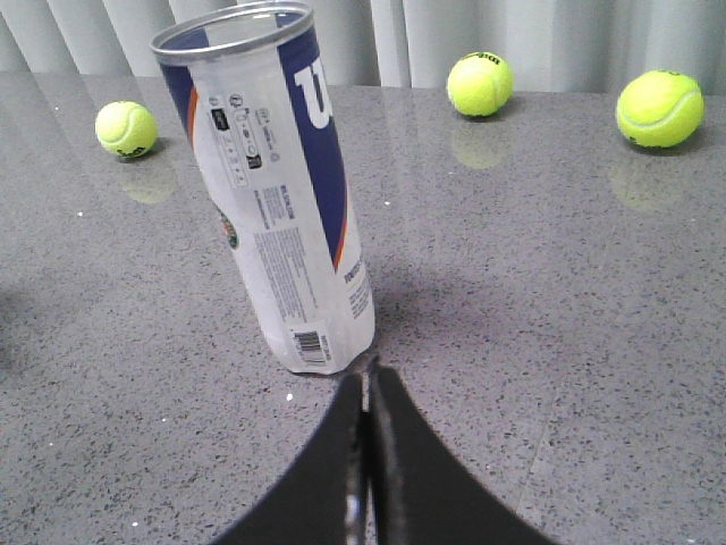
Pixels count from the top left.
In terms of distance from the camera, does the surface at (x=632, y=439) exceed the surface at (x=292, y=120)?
Yes

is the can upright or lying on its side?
The can is standing upright.

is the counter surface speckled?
Yes, the grey counter has a speckled pattern.

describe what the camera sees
A white and blue labelled can stands on a speckled grey countertop with three yellow-green tennis balls around it, and a dark gripper pokes in from the bottom edge.

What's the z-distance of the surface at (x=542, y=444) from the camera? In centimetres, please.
29.5 cm

